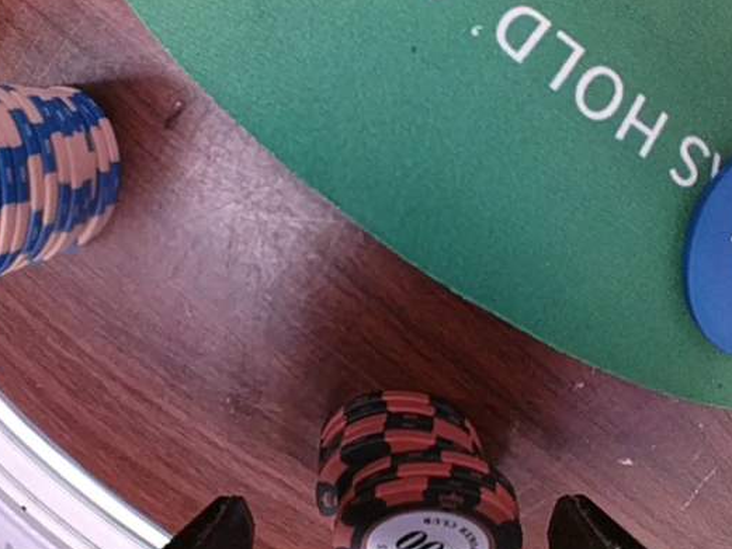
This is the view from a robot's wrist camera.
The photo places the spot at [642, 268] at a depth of 8.6 centimetres.
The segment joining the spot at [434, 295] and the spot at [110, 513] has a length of 13.9 centimetres.
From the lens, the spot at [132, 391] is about 11.7 centimetres away.
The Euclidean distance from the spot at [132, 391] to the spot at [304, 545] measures 6.8 centimetres.
